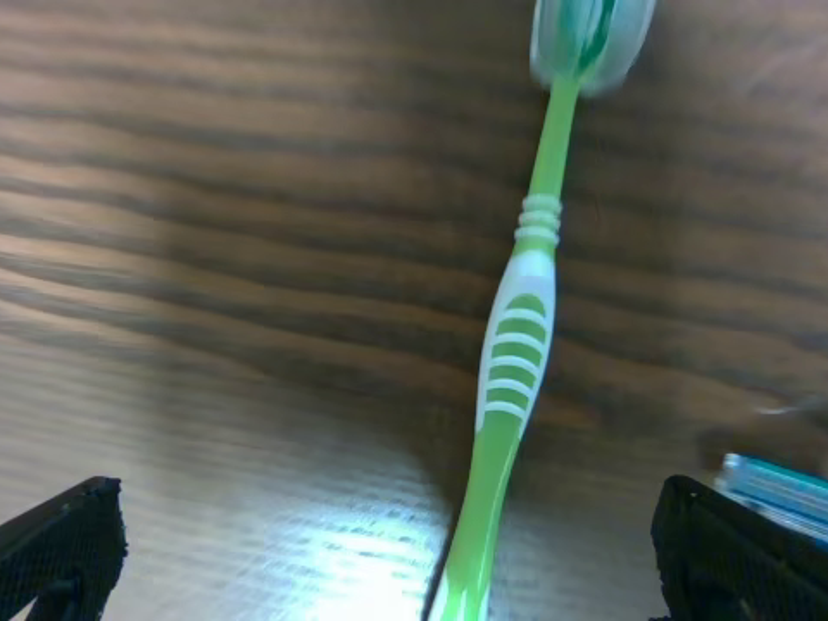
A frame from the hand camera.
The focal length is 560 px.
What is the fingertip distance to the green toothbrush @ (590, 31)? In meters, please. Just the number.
0.10
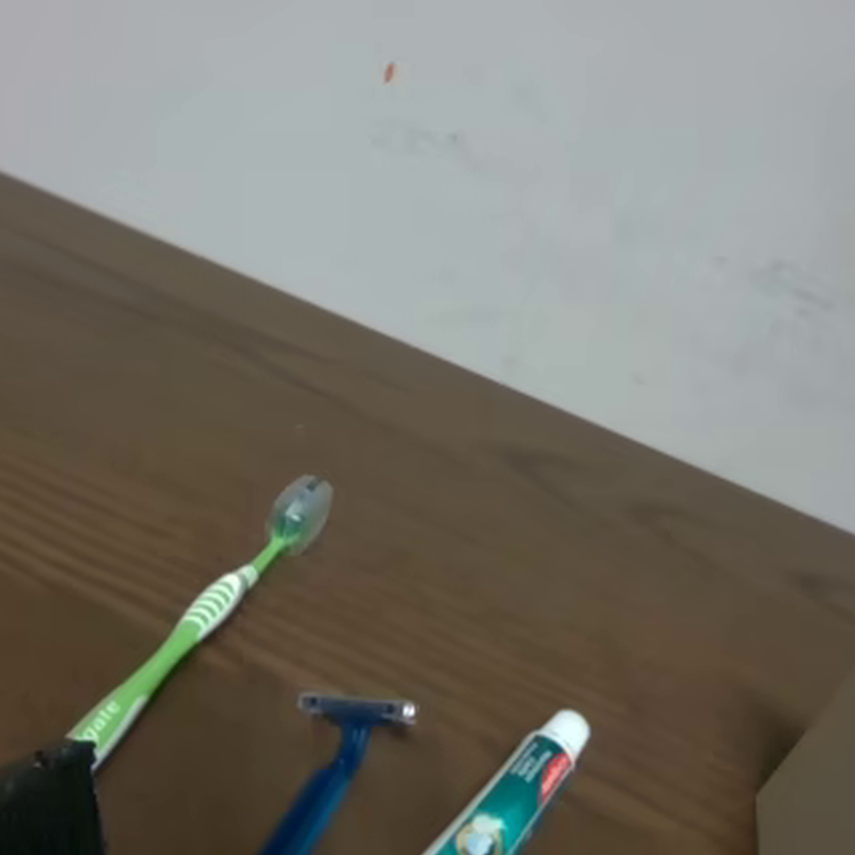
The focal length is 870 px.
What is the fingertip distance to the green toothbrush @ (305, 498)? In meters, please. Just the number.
0.31
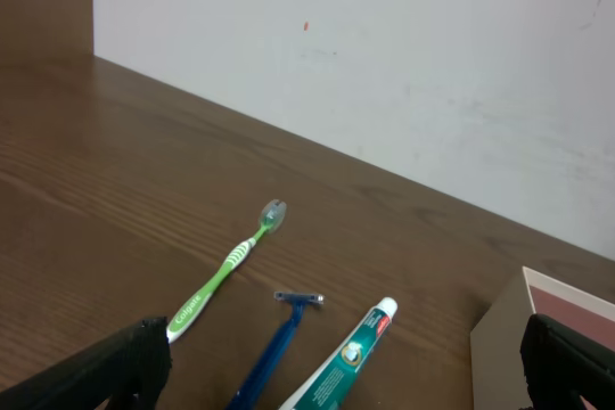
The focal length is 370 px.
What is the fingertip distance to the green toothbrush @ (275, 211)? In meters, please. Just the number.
0.31
